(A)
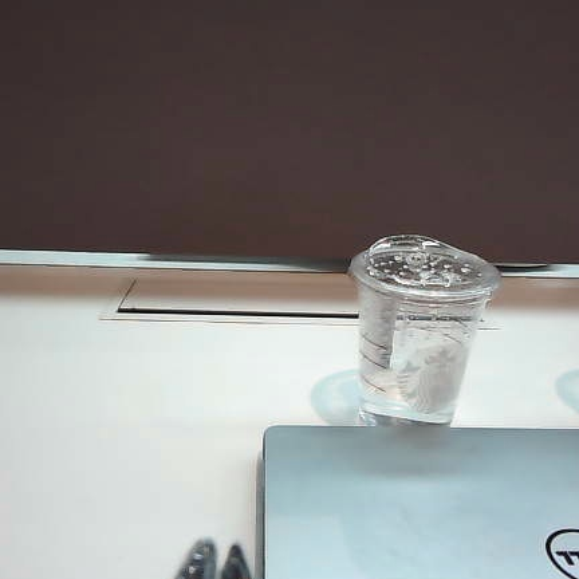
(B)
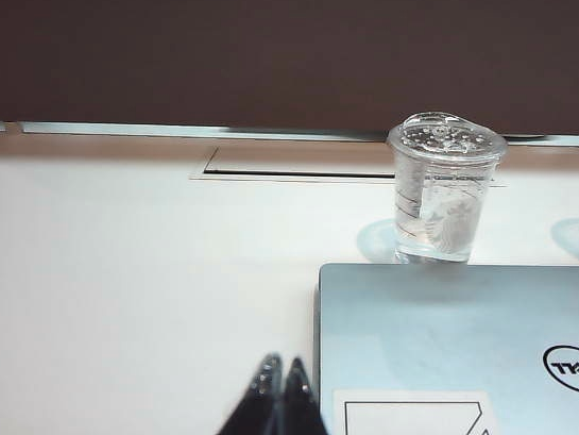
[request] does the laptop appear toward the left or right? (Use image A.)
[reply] Right.
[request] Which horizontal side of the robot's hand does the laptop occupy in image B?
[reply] Right.
